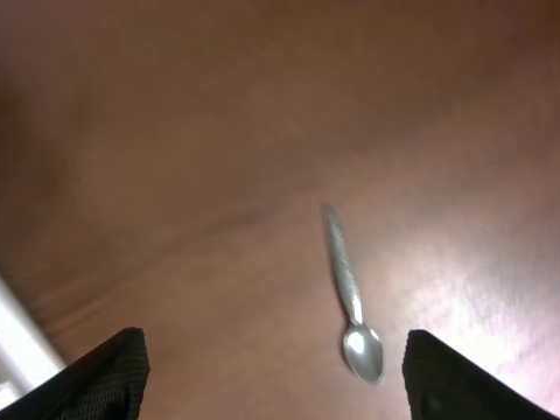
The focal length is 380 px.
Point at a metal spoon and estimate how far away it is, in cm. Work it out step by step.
Position in the image: (363, 348)
Edges: (335, 213), (369, 381)
Size in pixels = sqrt((369 - 335)^2 + (381 - 213)^2) = 171 px
Real size: about 12.8 cm
Depth = focal length * real size / size in pixels = 380 * 12.8 / 171 = 28.4 cm
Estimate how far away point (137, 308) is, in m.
0.26
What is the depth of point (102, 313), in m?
0.26
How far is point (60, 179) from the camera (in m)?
0.25
